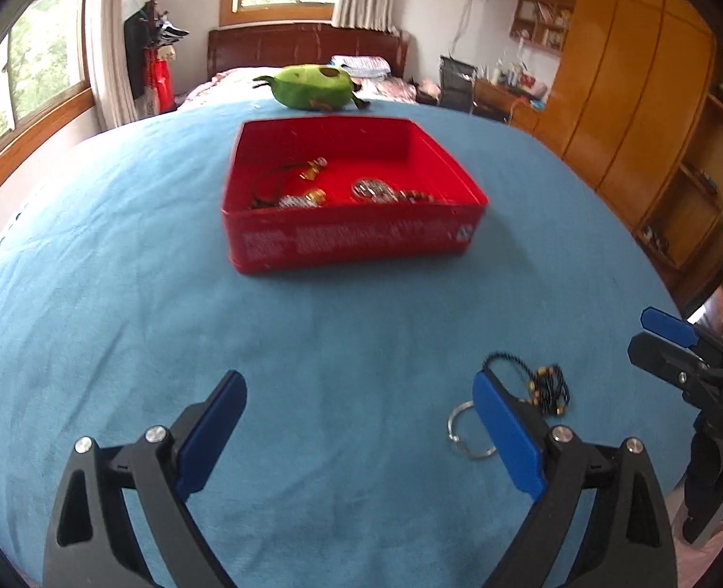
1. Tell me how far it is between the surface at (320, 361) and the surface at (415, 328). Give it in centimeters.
about 8.4 cm
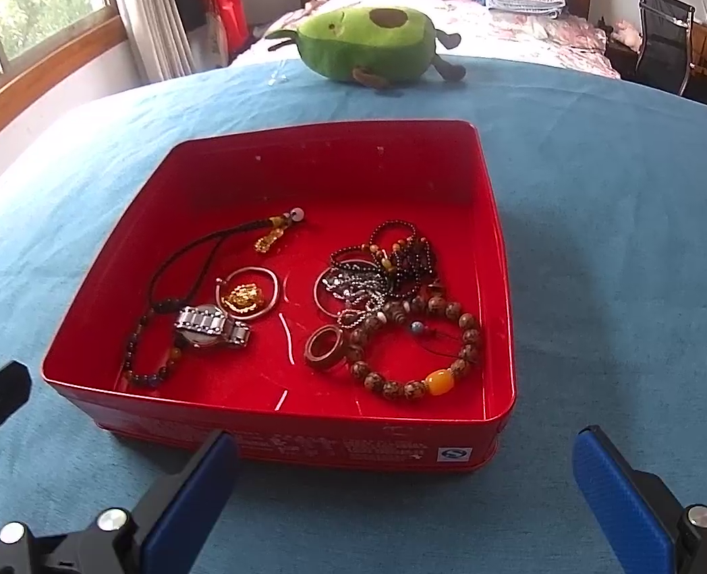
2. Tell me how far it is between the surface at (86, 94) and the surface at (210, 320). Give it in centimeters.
about 179.7 cm
